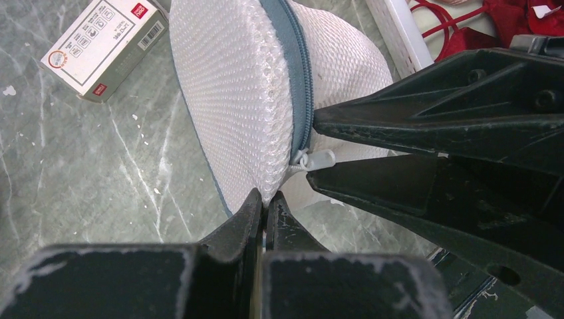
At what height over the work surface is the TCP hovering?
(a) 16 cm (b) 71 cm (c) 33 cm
(a) 16 cm
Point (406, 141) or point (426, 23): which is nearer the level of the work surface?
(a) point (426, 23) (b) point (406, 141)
(a) point (426, 23)
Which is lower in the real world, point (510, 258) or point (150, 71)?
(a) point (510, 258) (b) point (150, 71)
(b) point (150, 71)
